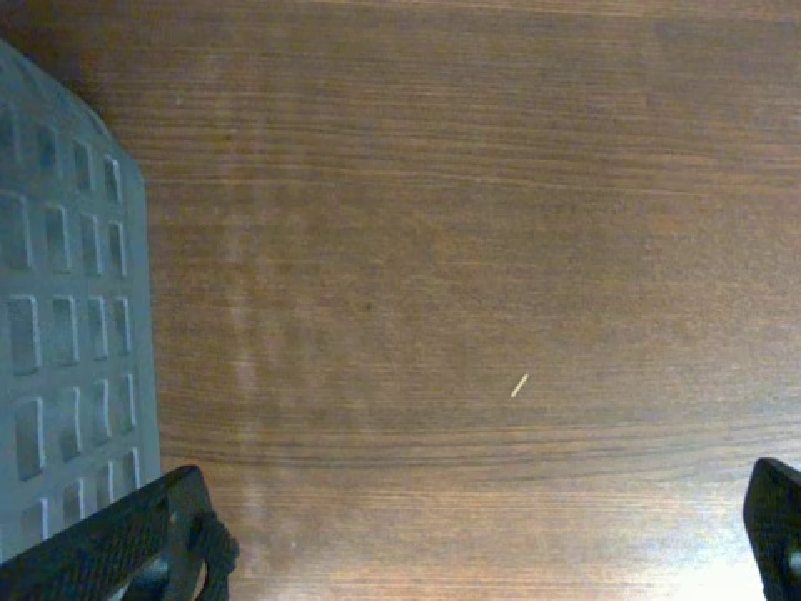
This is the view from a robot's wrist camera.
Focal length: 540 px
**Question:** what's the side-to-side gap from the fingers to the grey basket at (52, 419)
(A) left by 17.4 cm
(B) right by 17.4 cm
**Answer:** (A)

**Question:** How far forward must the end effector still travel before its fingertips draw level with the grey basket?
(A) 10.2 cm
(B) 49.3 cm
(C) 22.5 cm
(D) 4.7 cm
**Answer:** (A)

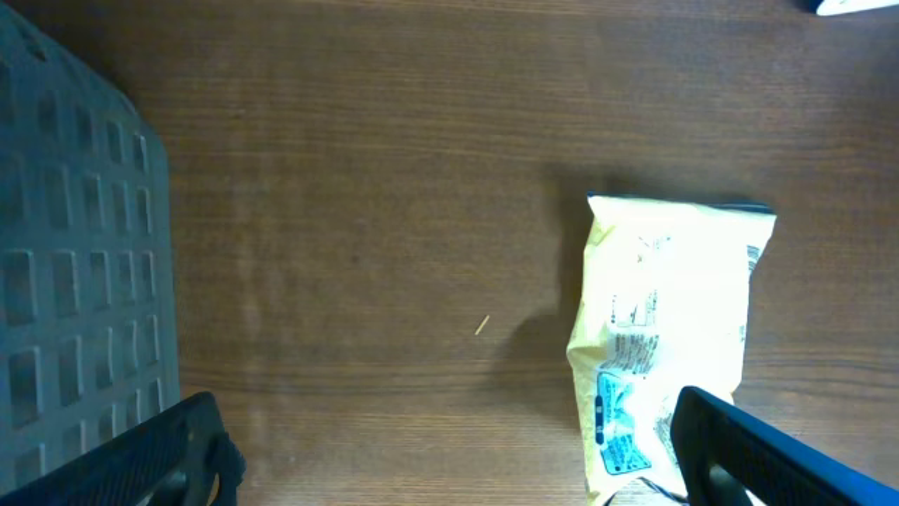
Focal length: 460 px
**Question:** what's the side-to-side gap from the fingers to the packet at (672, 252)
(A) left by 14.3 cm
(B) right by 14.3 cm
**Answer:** (B)

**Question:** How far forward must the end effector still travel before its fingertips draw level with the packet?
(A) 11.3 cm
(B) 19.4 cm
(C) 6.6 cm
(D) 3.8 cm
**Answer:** (B)

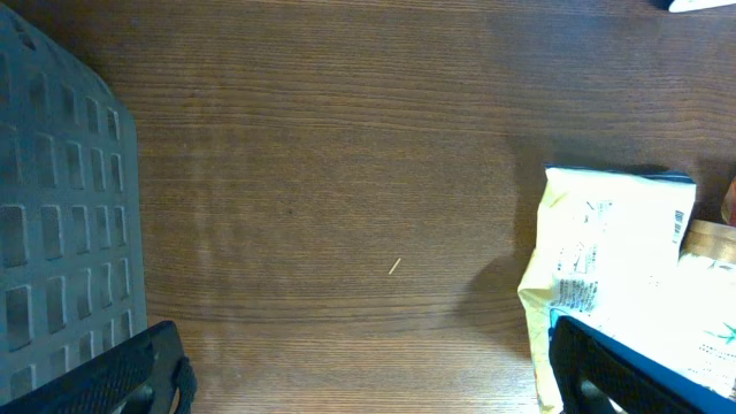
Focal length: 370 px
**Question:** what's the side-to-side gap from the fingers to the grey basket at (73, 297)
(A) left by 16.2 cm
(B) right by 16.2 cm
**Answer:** (A)

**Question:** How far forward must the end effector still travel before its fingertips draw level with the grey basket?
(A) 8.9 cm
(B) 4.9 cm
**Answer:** (A)

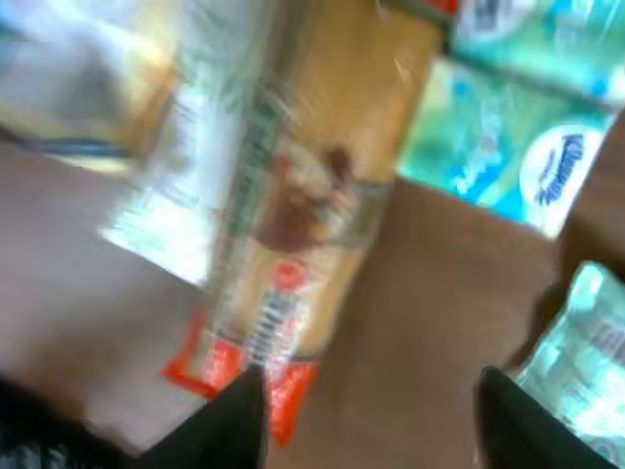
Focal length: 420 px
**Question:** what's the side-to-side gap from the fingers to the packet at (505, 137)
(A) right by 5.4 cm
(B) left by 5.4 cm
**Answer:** (A)

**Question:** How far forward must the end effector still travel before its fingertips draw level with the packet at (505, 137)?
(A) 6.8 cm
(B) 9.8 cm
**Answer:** (B)

